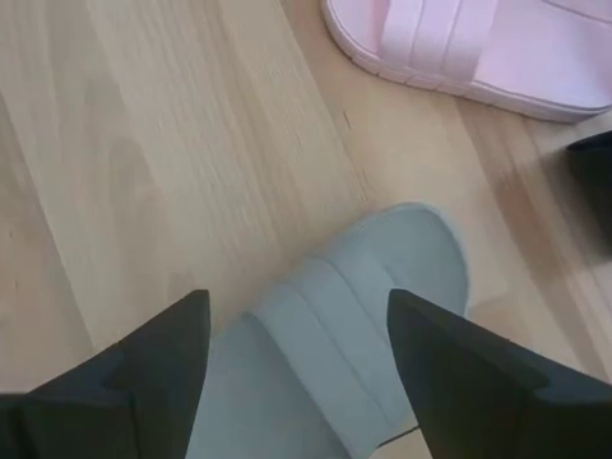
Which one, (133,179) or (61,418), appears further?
(133,179)

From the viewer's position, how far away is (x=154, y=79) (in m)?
0.266

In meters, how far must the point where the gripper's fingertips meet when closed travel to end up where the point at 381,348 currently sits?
0.115

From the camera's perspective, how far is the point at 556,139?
363 millimetres

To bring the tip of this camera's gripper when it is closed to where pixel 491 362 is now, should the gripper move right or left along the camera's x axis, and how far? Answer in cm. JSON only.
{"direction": "right", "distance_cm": 3.1}

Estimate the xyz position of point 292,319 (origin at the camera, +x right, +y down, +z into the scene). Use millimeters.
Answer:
(-7, 44, 203)

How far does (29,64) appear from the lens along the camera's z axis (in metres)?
0.299

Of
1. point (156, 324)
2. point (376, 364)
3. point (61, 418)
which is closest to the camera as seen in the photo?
point (61, 418)

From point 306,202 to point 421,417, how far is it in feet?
0.628

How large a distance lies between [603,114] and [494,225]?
0.456ft

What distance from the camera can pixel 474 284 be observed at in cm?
33.6

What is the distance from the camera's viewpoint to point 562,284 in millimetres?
347

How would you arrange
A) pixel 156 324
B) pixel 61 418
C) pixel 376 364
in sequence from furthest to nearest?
pixel 376 364
pixel 156 324
pixel 61 418

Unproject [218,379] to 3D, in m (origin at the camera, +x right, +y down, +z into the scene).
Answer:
(-0.048, 0.082, 0.221)

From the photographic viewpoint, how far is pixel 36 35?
0.301 m

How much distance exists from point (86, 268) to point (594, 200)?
37.4cm

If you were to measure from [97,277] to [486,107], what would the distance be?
0.333 m

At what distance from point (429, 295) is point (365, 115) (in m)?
0.161

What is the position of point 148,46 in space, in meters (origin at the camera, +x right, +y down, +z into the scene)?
(-0.106, -0.123, 0.268)

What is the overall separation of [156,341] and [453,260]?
0.713ft

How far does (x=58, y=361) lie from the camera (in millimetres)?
278

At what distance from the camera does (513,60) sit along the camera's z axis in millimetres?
335

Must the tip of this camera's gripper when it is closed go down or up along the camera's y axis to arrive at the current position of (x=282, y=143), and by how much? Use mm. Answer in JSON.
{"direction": "up", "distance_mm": 76}

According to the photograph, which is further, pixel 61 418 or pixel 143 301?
pixel 143 301

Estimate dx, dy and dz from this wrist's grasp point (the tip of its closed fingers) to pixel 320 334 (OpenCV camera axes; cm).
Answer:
(0.7, 3.2, 9.3)

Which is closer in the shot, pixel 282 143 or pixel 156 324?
pixel 156 324

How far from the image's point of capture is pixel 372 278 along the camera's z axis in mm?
221
